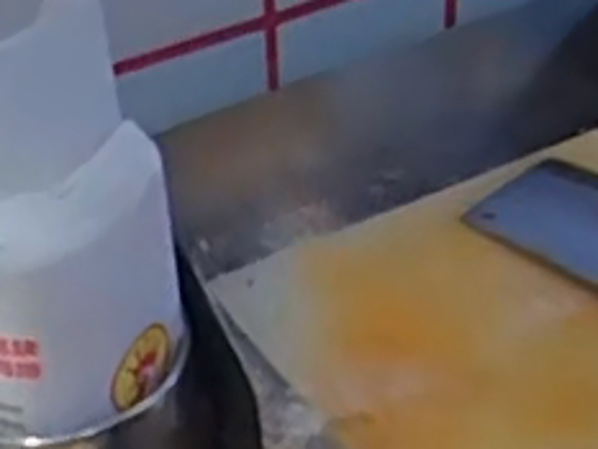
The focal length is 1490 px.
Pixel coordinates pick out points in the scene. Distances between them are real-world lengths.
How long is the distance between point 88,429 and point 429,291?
0.198 m

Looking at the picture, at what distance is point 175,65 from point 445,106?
0.154 metres

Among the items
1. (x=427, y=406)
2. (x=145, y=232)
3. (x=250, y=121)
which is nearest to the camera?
(x=145, y=232)

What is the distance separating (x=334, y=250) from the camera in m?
0.768

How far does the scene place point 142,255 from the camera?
0.625m

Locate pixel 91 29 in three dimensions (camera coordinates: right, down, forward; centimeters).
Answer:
(-8.7, -8.2, 62.3)

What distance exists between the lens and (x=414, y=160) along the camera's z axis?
0.833 meters

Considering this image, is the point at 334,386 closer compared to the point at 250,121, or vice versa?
the point at 334,386

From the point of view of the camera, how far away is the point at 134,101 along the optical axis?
2.558 feet

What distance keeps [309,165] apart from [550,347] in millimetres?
169

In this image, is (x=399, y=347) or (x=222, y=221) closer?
(x=399, y=347)

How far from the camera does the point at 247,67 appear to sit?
2.626ft

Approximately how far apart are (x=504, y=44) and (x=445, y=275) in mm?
147

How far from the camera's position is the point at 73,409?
24.57 inches

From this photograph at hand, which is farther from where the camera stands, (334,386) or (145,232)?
(334,386)

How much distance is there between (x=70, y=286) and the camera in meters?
0.593

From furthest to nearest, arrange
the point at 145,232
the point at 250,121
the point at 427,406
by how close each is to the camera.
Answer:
the point at 250,121 → the point at 427,406 → the point at 145,232

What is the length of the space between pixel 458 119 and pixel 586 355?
0.182 meters

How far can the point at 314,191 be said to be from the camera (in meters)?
0.807

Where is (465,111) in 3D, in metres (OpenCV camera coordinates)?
(0.093, -0.063, 0.831)

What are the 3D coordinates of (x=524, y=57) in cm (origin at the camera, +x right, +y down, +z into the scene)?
(12.5, -9.3, 83.1)

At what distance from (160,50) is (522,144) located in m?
0.218

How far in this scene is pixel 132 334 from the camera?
63.6 cm
